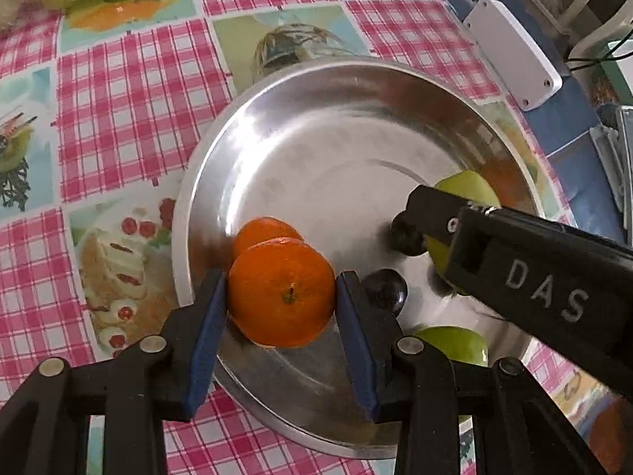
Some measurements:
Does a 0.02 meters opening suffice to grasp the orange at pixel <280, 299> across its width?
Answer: No.
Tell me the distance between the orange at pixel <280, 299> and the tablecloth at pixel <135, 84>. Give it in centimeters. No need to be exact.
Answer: 18 centimeters.
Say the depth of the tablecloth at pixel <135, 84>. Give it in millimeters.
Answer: 213 millimeters.
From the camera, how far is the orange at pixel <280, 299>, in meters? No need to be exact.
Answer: 0.10 meters.
